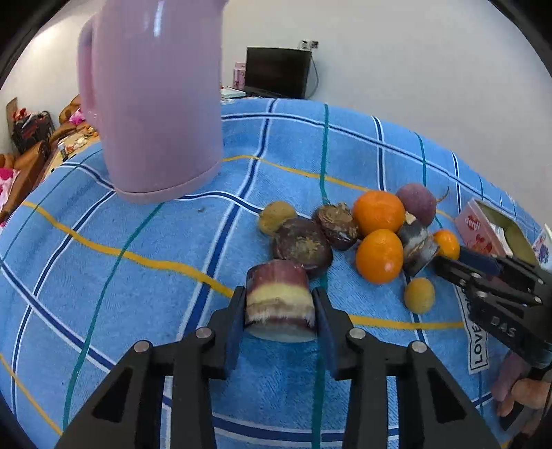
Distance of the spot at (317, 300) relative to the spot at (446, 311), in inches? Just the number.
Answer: 5.2
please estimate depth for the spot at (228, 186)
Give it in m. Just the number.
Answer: 0.198
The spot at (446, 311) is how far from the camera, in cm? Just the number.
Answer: 13.2
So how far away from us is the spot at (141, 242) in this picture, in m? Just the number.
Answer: 0.139
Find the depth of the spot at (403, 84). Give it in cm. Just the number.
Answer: 87.5
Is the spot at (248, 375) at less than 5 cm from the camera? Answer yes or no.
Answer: No.
